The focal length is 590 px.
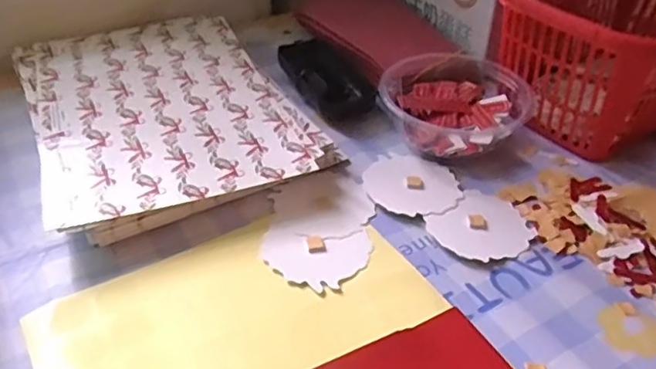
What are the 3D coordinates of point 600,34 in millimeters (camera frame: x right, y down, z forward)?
(178, -98, 386)

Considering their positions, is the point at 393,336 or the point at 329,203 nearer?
the point at 393,336

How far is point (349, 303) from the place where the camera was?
1.143ft

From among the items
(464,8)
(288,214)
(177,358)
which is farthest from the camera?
(464,8)

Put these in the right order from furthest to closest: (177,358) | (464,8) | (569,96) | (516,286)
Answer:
(464,8) → (569,96) → (516,286) → (177,358)

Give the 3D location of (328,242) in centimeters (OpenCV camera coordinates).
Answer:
(0.0, 3.7, 38.3)

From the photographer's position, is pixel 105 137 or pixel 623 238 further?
pixel 105 137

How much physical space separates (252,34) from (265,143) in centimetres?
23.9

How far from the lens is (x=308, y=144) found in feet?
1.399

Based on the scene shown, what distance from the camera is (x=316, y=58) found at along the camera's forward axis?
531mm

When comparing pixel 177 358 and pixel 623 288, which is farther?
pixel 623 288

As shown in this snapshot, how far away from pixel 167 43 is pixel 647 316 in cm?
43.9

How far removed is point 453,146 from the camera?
1.445 feet

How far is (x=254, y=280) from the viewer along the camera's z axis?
359 millimetres

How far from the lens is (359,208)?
0.410 m

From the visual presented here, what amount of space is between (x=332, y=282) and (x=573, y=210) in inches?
6.91

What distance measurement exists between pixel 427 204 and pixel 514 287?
8.4 centimetres

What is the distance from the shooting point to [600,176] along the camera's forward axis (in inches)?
17.46

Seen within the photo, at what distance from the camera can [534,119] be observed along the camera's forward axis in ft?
1.582

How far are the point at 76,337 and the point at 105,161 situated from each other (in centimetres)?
12.8

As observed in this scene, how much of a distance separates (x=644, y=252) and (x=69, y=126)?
409 mm

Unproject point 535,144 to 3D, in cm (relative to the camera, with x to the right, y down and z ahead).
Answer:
(16.7, -3.2, 47.5)

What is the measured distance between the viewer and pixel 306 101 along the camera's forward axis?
1.674 feet
